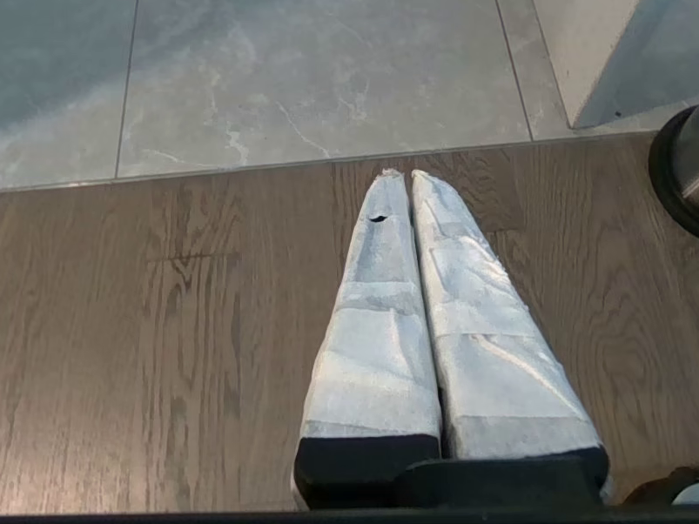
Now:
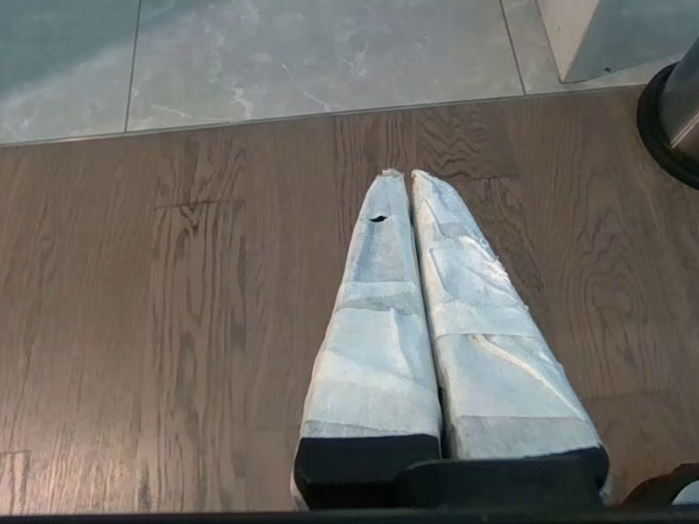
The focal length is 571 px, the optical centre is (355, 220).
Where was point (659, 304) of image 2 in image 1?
[673, 369]
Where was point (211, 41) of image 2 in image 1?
[206, 80]
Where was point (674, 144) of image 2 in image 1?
[686, 193]
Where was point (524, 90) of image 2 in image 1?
[531, 135]
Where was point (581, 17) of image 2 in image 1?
[592, 65]
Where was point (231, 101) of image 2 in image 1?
[226, 146]
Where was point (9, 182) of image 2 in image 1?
out of view
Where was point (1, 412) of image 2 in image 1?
out of view
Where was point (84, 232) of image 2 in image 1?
[72, 287]
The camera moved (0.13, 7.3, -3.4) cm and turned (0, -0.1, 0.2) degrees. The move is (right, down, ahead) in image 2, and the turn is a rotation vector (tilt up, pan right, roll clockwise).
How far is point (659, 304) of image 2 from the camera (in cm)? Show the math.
In image 1: (673, 369)
Lens distortion: small
Corrected for the turn = (673, 369) rotated by (0, 0.1, -0.2) degrees = (675, 368)
Disparity in y = 368 − 304 = 64 px
Pixels from centre = 368 − 220 = 148 px
Depth = (focal length × move down − pixels from centre × move ahead) / disparity = (571 × 7.3 − 148 × (-3.4)) / 64 = (4168.3 − (-503.2)) / 64 = 4671.5 / 64 = 73.0 cm
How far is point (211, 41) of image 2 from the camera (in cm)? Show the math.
In image 1: (206, 80)
Lens distortion: small
Corrected for the turn = (206, 80) rotated by (0, 0.1, -0.2) degrees = (207, 81)
Disparity in y = 81 − 41 = 40 px
Pixels from centre = 81 − 220 = -139 px
Depth = (focal length × move down − pixels from centre × move ahead) / disparity = (571 × 7.3 − (-139) × (-3.4)) / 40 = (4168.3 − 472.6) / 40 = 3695.7 / 40 = 92.4 cm
